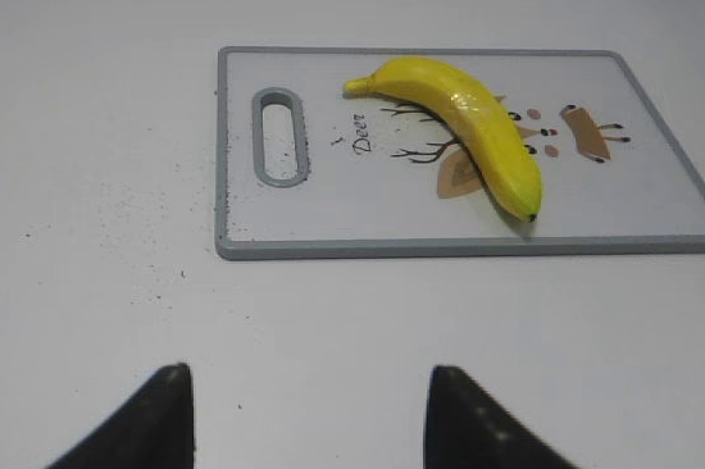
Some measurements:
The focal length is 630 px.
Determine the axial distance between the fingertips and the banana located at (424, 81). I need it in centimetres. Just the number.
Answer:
40.0
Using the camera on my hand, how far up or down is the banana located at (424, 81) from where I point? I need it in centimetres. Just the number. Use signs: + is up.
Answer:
+2.1
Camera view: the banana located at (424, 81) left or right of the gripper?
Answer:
right
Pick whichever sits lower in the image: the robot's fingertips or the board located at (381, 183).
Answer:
the robot's fingertips
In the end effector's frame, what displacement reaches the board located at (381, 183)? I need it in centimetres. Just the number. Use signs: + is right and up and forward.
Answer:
[+5.6, -4.4, +34.1]
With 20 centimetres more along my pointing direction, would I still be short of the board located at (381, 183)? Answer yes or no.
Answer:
yes
